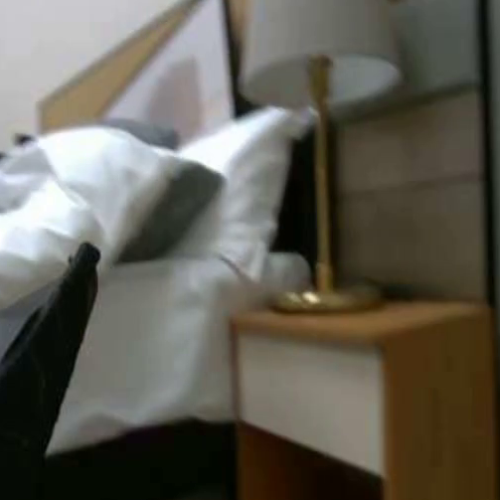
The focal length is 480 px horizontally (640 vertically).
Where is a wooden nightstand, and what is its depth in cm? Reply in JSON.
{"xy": [367, 410], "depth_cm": 69.1}
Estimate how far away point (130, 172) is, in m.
0.833
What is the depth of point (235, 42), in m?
1.284
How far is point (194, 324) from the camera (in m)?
0.867
